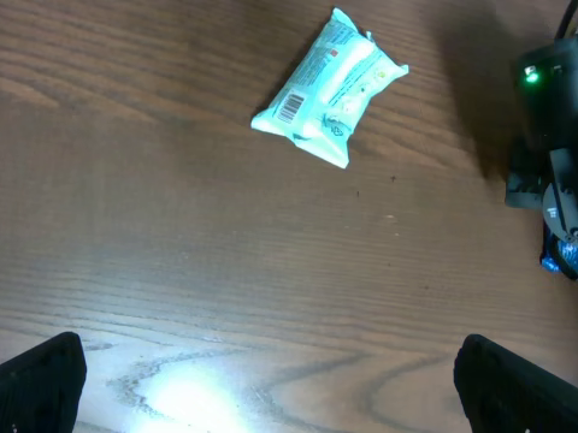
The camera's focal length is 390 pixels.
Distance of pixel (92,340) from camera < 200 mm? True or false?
False.
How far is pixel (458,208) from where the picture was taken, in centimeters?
Approximately 38.7 cm.
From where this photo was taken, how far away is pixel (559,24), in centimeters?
Approximately 42.1 cm.
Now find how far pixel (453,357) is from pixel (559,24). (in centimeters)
Approximately 36.1 cm.
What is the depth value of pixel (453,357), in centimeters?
Approximately 38.4 cm.
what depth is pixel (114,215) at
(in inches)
Approximately 12.0 in.
